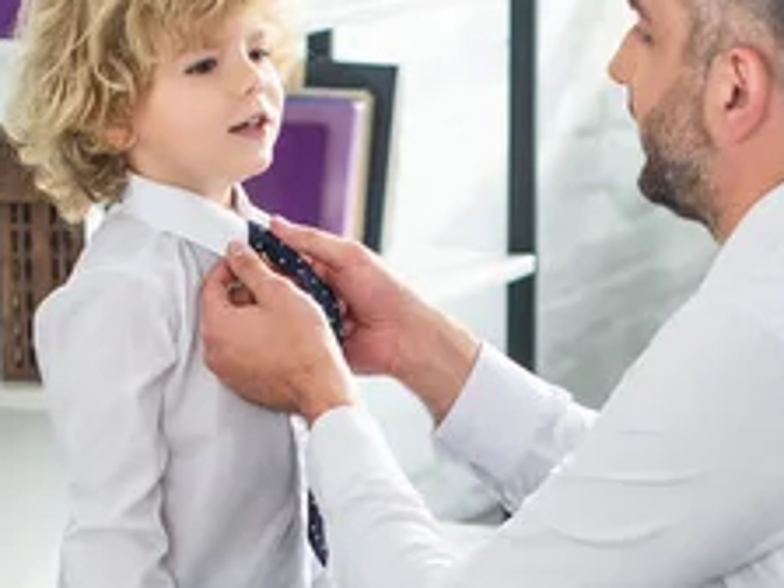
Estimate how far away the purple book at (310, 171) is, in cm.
315.2
